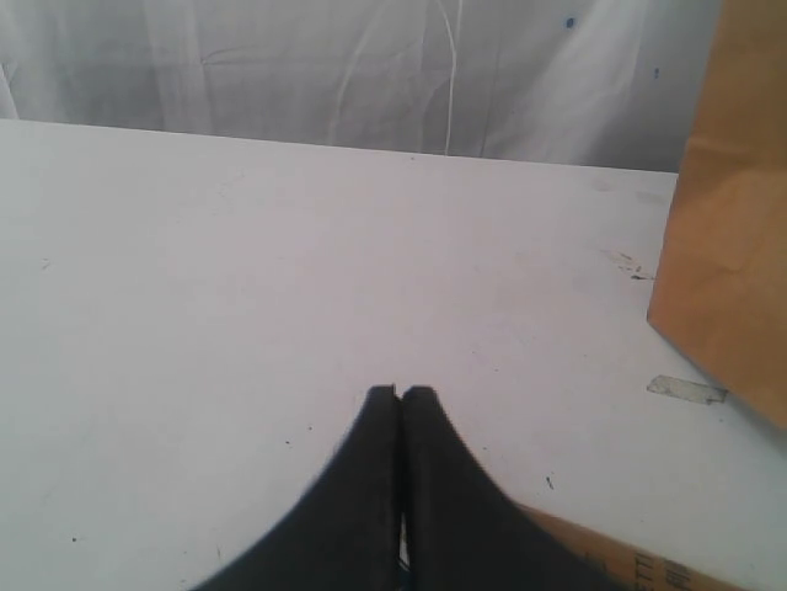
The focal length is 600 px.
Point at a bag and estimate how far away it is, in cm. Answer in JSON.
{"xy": [733, 222], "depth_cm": 38.4}
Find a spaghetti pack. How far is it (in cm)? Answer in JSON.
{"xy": [615, 560], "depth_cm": 26.2}
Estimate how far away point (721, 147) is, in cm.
39.4
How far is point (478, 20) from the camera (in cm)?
73.2
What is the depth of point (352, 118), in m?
0.798
